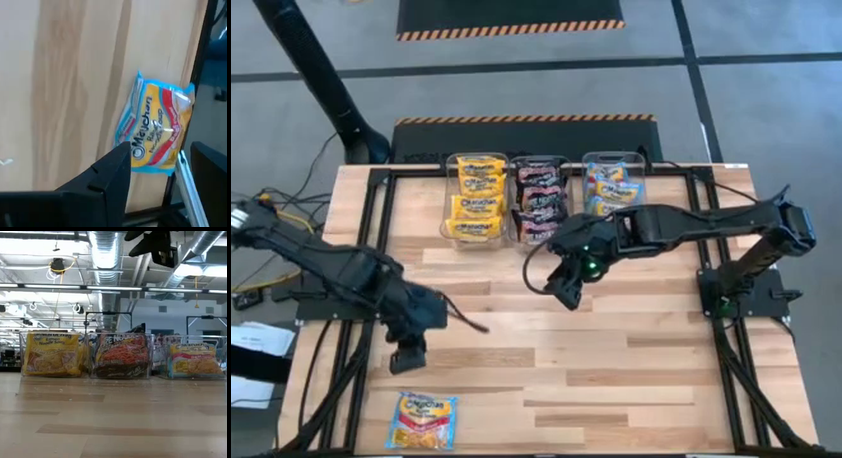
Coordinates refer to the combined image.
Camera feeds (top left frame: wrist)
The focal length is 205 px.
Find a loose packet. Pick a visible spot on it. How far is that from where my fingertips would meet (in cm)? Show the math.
Where the fingertips would meet: at (160, 151), depth ≈ 11.0 cm
Loose packet: at (160, 170), depth ≈ 31.5 cm
Forward = object depth - fingertip depth = 31.5 - 11.0 = 20.5 cm
Right of the fingertips ≈ 1.8 cm
Down from the fingertips ≈ 6.5 cm
Total distance = √(forward² + right² + down²) = √(20.5² + 1.8² + 6.5²) = 21.6 cm
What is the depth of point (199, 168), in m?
0.092
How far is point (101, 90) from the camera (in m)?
0.264
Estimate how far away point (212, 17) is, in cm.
33.3
